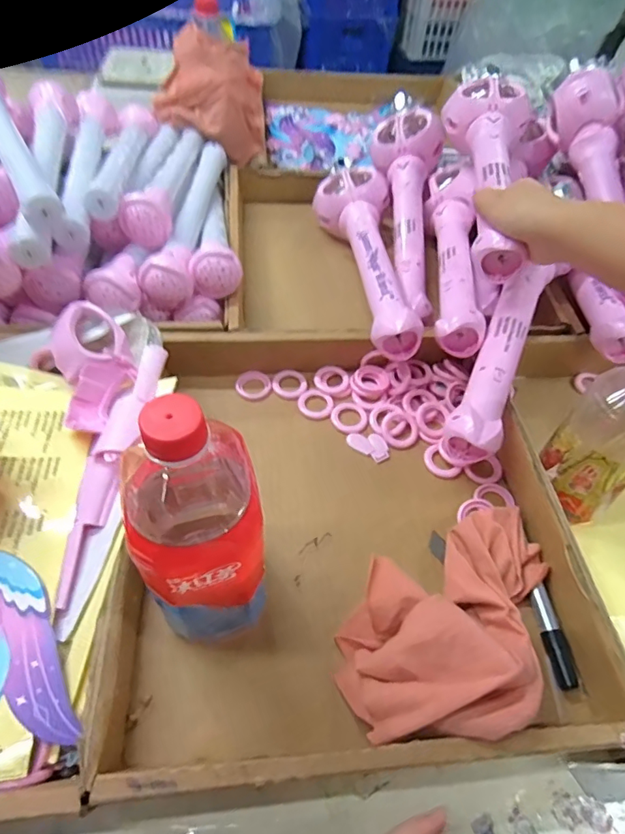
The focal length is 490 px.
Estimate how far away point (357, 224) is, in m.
0.561
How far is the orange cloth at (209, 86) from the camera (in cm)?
70.0
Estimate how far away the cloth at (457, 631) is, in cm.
36.4
